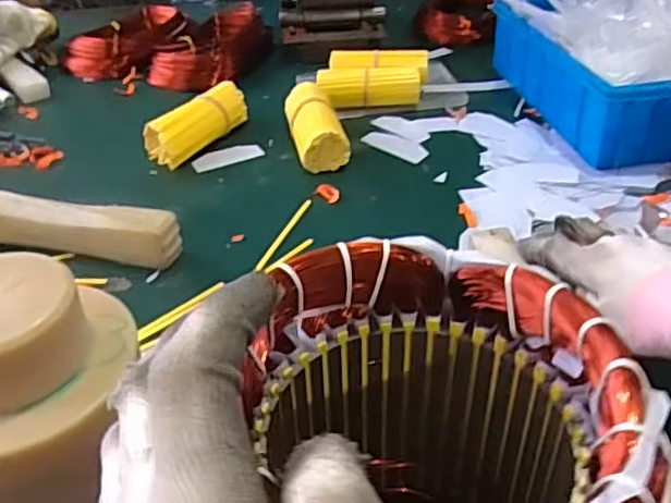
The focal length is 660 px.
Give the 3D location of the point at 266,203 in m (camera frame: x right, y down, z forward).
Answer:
(-0.062, -0.043, 0.592)

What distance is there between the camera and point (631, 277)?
37.4 centimetres

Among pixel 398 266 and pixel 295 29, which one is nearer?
pixel 398 266

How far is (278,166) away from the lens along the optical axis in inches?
24.88

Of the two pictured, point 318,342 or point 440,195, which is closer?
point 318,342

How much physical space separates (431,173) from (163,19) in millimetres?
483

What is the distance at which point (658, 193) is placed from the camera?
0.560 m

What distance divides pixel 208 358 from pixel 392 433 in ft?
0.515

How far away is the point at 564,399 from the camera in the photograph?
226 mm

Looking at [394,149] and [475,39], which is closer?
[394,149]

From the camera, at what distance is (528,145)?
643 millimetres

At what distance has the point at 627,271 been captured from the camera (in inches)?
14.87

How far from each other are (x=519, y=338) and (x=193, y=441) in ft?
0.437

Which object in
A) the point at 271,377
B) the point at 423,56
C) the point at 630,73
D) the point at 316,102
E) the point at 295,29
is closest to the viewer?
the point at 271,377

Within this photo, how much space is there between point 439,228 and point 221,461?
1.388 ft

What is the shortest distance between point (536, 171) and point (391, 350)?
1.275 feet

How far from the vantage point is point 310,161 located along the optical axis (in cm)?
61.6

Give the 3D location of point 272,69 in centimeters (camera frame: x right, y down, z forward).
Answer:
(-7.9, -23.1, 83.7)

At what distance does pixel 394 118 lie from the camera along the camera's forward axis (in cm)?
69.5

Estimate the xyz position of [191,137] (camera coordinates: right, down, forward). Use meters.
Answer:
(-0.137, -0.108, 0.629)

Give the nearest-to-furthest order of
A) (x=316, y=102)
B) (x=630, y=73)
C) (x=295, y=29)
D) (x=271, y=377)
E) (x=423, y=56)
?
1. (x=271, y=377)
2. (x=630, y=73)
3. (x=316, y=102)
4. (x=423, y=56)
5. (x=295, y=29)

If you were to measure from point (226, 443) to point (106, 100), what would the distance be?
0.698m

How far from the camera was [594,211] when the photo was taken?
53.8cm
